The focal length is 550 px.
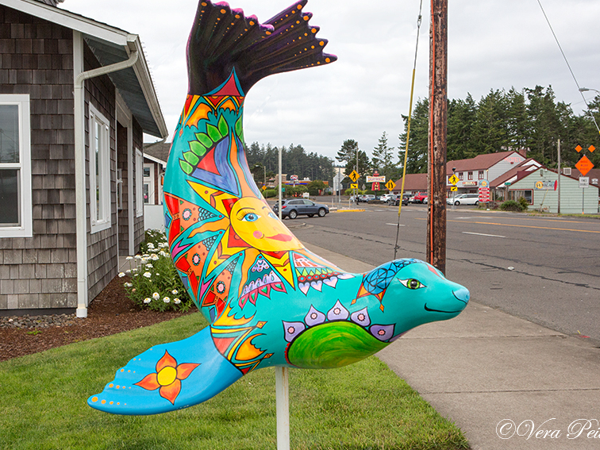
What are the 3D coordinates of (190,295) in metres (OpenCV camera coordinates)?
(-0.46, 0.30, 2.30)

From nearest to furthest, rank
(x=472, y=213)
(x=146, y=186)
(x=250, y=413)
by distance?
(x=250, y=413) → (x=146, y=186) → (x=472, y=213)

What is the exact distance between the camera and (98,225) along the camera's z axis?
27.4 ft

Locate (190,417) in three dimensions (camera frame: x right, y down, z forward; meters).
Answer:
(-0.78, 1.36, 3.85)

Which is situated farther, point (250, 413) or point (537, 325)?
point (537, 325)

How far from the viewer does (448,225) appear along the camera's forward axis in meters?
25.5

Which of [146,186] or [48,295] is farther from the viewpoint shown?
[146,186]

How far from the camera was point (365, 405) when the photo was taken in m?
4.09

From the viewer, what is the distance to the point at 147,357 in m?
2.01

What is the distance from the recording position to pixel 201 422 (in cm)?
377

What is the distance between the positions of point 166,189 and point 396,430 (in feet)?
7.93

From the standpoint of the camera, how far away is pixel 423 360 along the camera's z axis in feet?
18.1

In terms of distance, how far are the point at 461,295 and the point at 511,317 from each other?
6.55m

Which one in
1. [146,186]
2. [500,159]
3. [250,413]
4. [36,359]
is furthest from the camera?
[500,159]

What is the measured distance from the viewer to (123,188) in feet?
42.3

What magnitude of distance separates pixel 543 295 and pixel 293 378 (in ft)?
20.5

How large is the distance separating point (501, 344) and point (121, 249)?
981cm

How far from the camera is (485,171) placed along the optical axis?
227 feet

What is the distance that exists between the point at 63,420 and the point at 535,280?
940 centimetres

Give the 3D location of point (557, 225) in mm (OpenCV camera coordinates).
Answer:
(11343, 3, 24408)

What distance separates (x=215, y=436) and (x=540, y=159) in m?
82.6

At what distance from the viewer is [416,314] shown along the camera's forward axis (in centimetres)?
169

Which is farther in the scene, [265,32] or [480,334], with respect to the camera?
[480,334]
